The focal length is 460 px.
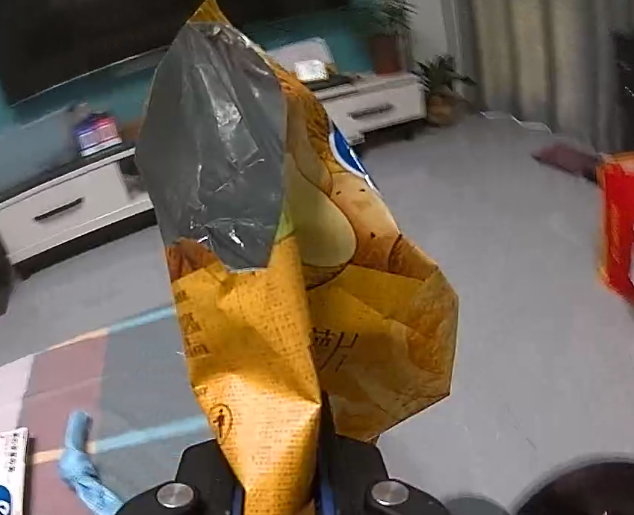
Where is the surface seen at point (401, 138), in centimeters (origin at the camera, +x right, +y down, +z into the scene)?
(44.5, -62.6, 234.1)

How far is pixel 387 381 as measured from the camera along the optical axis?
0.380ft

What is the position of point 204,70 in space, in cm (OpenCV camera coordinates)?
(-2.3, -4.0, 9.1)

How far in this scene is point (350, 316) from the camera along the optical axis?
10.3cm

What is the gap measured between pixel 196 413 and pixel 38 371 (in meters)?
0.278

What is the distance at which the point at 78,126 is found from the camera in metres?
1.714

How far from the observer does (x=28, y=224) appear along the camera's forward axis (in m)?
1.678

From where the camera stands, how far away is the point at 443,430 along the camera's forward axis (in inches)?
33.31

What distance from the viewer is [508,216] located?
1.515 meters

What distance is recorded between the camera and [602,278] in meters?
1.132

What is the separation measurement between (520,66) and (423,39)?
22.14 inches

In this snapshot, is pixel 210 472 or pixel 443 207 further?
pixel 443 207

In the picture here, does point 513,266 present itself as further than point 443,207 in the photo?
No

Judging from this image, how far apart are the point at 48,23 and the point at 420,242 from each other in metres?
1.795

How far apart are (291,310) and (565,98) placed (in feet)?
8.065

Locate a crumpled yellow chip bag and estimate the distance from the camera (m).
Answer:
[291, 254], 0.082 m

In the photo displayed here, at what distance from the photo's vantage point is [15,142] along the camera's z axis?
1.598 meters

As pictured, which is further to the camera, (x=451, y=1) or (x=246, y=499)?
(x=451, y=1)
